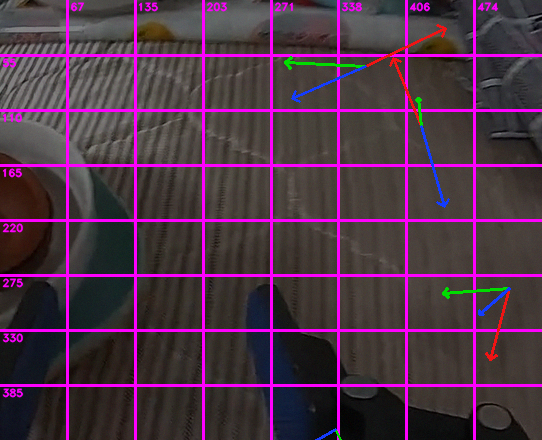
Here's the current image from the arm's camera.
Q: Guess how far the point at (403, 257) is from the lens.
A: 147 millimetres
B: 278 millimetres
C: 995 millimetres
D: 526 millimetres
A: B
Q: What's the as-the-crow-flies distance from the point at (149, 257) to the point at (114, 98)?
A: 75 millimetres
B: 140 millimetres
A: B
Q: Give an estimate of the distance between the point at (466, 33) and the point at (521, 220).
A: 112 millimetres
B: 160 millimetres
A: B
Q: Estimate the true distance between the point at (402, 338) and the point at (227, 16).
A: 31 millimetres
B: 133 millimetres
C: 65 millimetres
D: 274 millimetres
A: D
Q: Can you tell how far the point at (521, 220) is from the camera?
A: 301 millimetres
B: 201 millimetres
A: A
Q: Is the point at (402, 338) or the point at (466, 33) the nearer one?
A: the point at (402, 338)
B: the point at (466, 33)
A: A
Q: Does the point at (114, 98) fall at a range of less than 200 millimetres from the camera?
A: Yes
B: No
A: B
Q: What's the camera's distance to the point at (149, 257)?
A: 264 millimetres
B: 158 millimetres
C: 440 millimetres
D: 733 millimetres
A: A
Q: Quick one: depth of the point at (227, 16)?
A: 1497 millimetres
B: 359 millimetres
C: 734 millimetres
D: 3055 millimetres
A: B
